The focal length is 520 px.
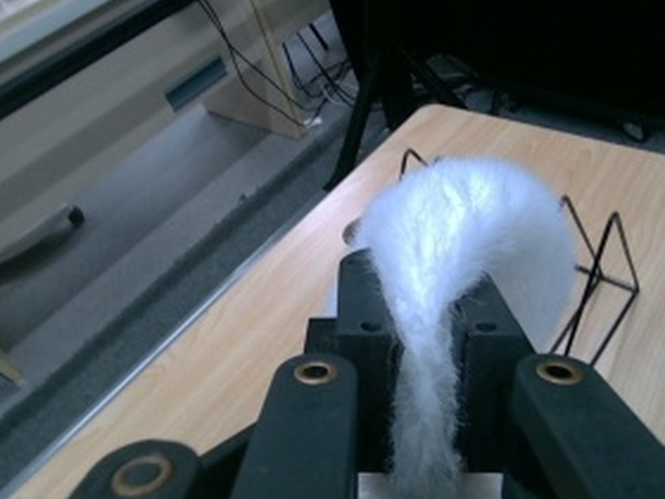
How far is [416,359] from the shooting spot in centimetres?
8.4

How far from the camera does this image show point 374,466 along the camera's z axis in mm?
84

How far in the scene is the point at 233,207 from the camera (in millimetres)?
1671

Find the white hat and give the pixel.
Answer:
[469,229]

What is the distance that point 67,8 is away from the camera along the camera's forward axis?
1.186m

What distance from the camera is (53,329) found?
151.4cm

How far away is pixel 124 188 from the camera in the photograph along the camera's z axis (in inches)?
75.70

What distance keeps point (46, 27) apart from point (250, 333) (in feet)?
3.320

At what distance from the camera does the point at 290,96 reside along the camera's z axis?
1.765 m

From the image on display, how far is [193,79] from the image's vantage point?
1503 millimetres

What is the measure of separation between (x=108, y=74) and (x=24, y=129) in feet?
0.786

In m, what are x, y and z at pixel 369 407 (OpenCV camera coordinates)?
(0.006, 0.025, 0.082)

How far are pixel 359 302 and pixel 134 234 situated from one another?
1759 mm

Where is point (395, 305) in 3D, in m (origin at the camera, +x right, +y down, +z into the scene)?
(0.011, 0.010, 0.091)

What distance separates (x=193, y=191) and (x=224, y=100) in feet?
1.403

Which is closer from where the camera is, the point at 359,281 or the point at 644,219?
the point at 359,281

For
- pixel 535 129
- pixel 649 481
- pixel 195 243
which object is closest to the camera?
pixel 649 481

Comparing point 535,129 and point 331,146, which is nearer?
point 535,129
